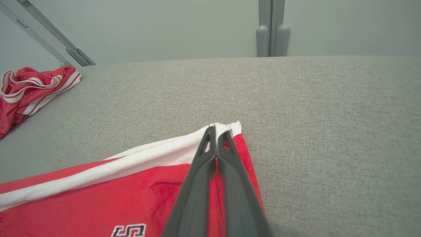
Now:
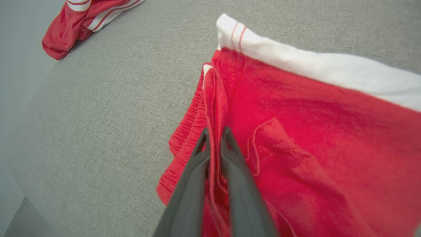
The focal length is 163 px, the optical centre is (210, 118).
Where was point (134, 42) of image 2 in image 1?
[56, 131]
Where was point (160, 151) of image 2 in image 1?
out of view
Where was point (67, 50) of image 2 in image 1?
[4, 133]
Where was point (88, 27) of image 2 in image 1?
[23, 112]
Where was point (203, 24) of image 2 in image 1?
[109, 116]
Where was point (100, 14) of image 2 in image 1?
[33, 102]
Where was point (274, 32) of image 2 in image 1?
[154, 126]
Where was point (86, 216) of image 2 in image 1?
out of view
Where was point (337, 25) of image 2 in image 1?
[197, 119]
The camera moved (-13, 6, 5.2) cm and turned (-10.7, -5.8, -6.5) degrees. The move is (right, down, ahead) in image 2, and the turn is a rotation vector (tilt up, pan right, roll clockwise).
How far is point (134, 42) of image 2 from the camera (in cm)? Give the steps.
In image 1: (56, 131)
Lens distortion: too large to triangulate
Depth by eye ~ 26.5 cm
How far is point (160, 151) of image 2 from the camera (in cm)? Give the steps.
In image 1: out of view, so can't triangulate
Depth by eye ~ 17.3 cm
